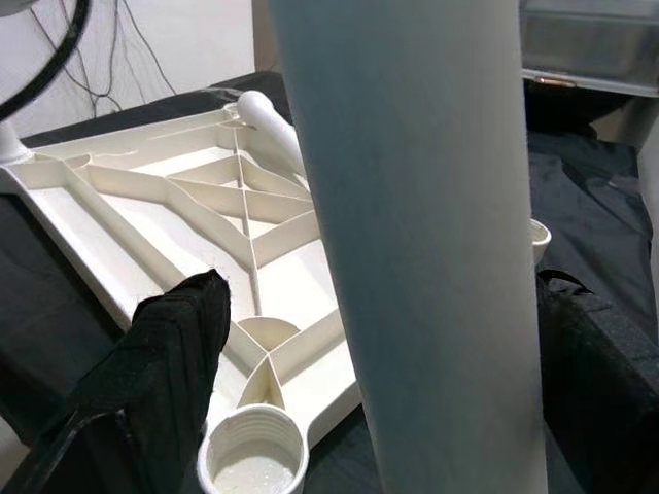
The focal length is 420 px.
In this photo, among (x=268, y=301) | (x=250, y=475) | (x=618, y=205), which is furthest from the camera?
(x=618, y=205)

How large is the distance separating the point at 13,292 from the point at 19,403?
109 millimetres

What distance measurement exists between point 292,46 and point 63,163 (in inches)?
19.73

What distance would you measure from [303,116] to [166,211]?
412mm

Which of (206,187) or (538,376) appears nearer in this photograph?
(538,376)

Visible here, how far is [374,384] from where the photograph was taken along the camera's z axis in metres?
0.08

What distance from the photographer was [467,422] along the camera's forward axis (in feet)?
0.24

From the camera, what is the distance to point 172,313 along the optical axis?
7.7cm

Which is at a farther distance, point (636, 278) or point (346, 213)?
point (636, 278)

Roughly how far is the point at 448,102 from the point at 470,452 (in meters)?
0.06

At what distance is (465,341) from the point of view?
0.07m

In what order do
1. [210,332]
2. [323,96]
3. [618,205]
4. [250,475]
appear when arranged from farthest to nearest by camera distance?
[618,205]
[250,475]
[210,332]
[323,96]

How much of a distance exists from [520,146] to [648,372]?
3.8 centimetres

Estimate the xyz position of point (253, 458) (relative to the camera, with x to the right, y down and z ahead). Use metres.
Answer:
(-0.040, 0.117, 0.221)

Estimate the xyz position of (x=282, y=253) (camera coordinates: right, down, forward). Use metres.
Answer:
(-0.043, 0.012, 0.390)

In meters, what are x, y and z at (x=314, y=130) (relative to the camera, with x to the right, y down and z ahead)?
(-0.002, -0.017, 0.065)

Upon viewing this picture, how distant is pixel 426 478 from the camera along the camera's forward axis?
0.08m

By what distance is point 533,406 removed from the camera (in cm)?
7.5

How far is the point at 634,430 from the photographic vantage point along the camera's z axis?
60mm

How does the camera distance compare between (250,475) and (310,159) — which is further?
(250,475)

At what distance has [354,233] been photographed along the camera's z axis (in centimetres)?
6.6

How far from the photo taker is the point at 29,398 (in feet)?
0.92
